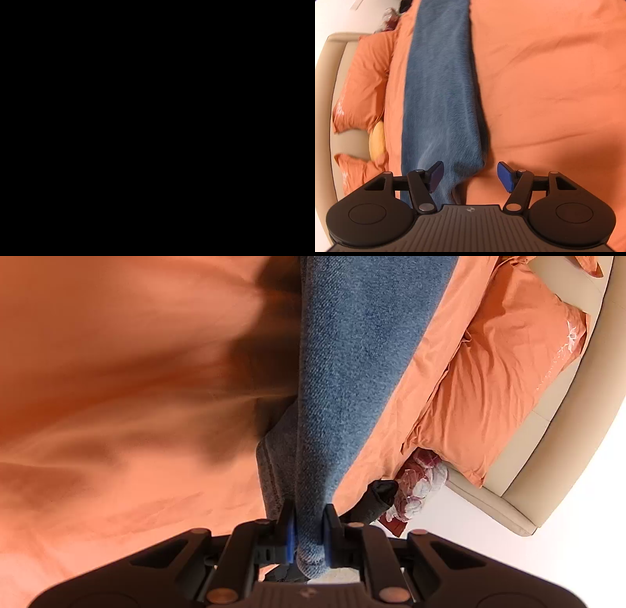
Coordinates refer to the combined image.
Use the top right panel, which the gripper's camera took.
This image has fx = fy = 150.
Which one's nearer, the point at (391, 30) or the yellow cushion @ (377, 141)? The yellow cushion @ (377, 141)
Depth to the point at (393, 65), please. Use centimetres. 62.5 centimetres
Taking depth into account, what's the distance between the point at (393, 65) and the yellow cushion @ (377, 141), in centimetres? 39.1 centimetres
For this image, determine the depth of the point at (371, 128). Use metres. 0.648 metres
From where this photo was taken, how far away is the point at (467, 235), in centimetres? 4.3 centimetres
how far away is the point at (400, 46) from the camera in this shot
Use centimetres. 58.8 centimetres
